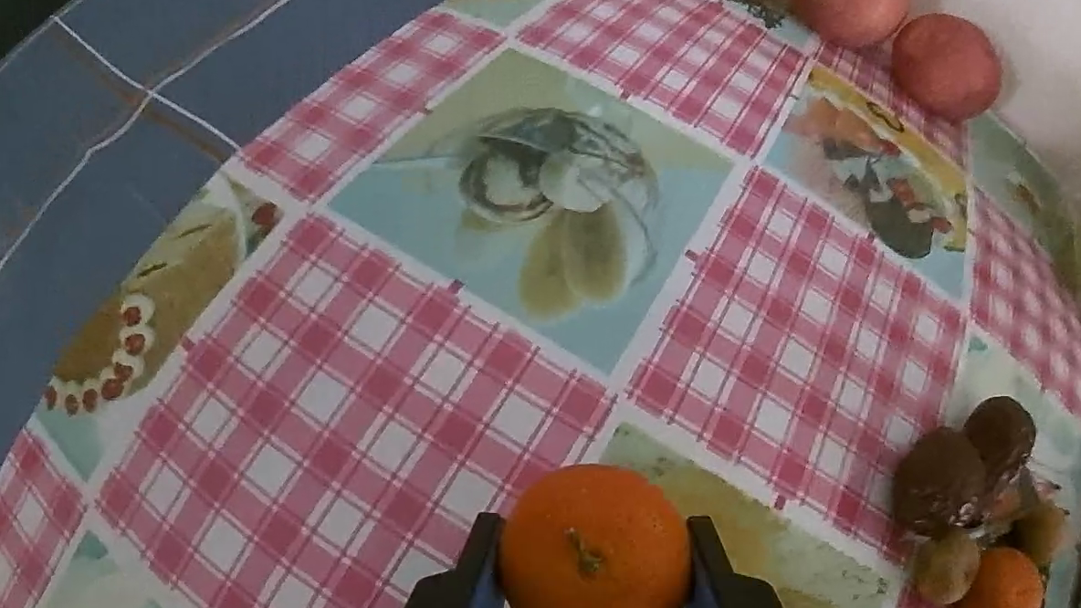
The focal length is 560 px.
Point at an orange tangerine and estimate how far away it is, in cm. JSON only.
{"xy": [596, 584], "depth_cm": 9.2}
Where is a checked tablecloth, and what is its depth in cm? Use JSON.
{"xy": [359, 415], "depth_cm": 14.9}
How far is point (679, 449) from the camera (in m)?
0.166
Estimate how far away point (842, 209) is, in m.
0.217
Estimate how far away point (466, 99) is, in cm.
19.9
